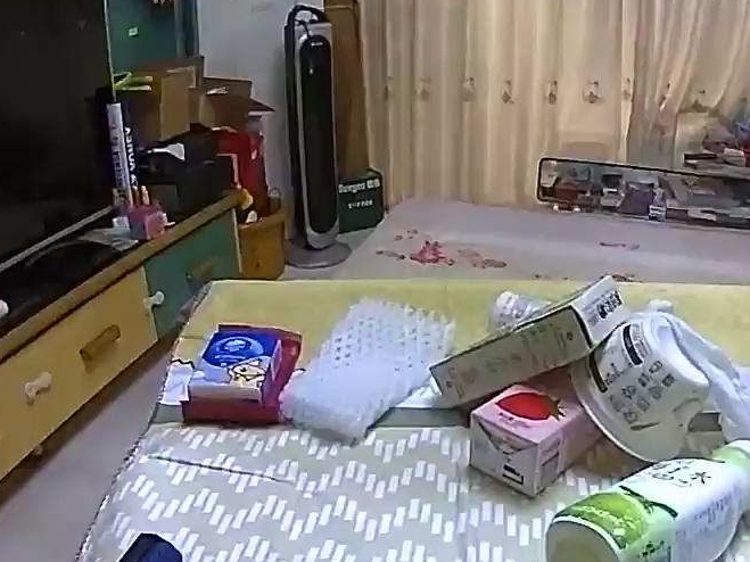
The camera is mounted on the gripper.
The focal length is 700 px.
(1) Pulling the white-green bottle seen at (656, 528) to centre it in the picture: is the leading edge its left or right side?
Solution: left
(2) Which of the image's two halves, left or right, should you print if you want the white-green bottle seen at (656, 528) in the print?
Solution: right
